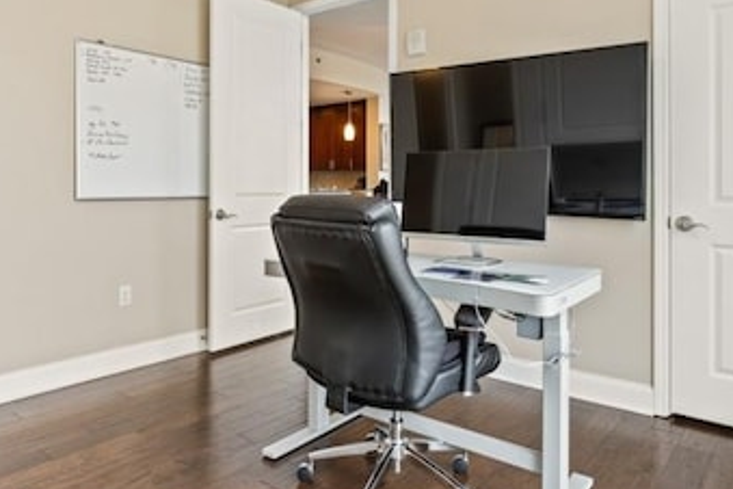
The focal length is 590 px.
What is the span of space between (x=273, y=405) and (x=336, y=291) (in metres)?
1.27

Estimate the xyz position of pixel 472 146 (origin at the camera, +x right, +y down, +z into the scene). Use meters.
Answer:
(0.55, -0.53, 3.13)

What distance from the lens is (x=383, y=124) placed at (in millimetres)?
8635

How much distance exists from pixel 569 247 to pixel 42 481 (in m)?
2.56

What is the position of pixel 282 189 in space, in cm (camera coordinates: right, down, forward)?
(-62, -41, 416)

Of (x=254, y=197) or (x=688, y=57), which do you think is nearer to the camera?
(x=688, y=57)

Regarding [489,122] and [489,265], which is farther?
[489,122]

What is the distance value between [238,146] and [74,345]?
1.55 metres

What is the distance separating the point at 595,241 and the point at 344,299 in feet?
5.41

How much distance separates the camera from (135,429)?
8.72 ft

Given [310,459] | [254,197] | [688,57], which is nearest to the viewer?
[310,459]

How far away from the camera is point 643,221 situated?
2.89 metres

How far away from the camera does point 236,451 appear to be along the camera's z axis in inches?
97.5

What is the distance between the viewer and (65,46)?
3.00 meters

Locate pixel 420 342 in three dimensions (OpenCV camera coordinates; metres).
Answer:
(0.16, 0.29, 1.88)

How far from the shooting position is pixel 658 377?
294 centimetres

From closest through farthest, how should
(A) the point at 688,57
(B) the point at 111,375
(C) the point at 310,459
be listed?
1. (C) the point at 310,459
2. (A) the point at 688,57
3. (B) the point at 111,375

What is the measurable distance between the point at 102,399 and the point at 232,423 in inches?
30.0

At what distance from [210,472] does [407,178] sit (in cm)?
148

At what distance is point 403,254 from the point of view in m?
1.78

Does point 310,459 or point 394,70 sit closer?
point 310,459

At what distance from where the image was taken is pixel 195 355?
3764 millimetres

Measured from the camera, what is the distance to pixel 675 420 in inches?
115
